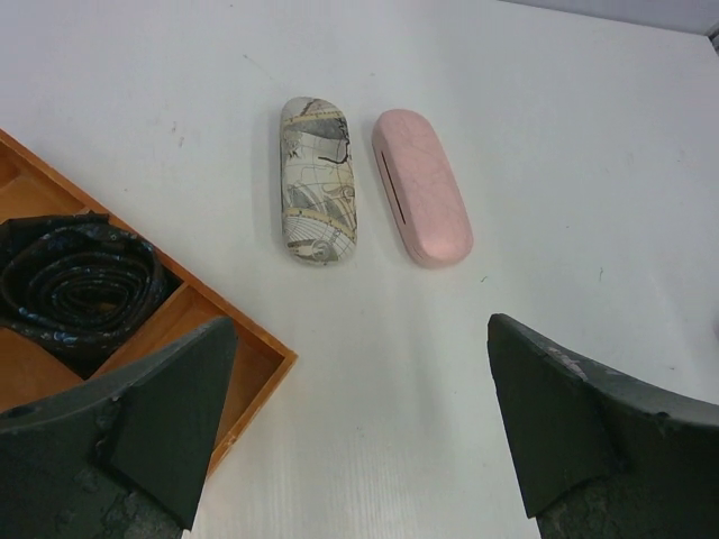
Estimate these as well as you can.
(1) Fingertips to the wooden tray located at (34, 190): how far? Answer in metres. Answer in JSON.
Solution: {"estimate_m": 0.297}
(2) What is the depth value of the glossy map-printed oblong case located at (318, 180)? Answer in metres. Answer in JSON.
Solution: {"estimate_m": 0.354}
(3) How far should the hand move laterally to line up with the pink case located at (420, 185)? Answer in metres. Answer in JSON. Positive means right.
Solution: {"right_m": 0.051}
